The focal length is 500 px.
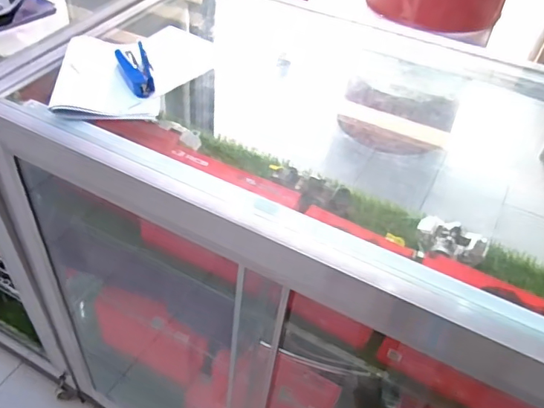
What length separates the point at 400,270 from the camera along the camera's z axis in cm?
55.0

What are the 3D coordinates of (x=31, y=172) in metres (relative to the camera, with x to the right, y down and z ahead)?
(-0.408, -0.053, 0.814)

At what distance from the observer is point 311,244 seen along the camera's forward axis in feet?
1.863

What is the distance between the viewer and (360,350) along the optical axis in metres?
0.691

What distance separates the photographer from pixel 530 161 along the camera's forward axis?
2698 millimetres

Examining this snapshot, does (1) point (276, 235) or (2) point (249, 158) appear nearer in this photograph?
(1) point (276, 235)

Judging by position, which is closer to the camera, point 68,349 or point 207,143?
point 207,143

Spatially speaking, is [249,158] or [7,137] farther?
[249,158]

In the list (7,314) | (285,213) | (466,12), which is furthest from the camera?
(466,12)

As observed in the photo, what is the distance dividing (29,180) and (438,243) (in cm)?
67.9

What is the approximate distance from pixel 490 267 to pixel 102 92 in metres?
0.662

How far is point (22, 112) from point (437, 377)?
0.694 metres

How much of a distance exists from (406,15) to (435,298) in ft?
6.613

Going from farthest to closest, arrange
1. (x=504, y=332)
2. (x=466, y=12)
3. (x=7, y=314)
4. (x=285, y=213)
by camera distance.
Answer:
(x=466, y=12)
(x=7, y=314)
(x=285, y=213)
(x=504, y=332)

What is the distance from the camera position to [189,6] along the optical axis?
1168mm

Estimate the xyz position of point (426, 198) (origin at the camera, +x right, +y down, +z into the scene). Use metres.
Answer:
(0.760, -0.020, 2.593)

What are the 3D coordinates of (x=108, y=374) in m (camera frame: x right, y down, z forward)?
(-0.518, 0.540, 1.485)

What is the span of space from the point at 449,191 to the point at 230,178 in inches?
81.76

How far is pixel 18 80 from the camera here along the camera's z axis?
789mm

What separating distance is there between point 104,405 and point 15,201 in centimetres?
85.4

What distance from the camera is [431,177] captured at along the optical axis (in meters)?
2.644

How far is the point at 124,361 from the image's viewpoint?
1.516m

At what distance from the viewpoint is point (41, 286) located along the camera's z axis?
1041 mm
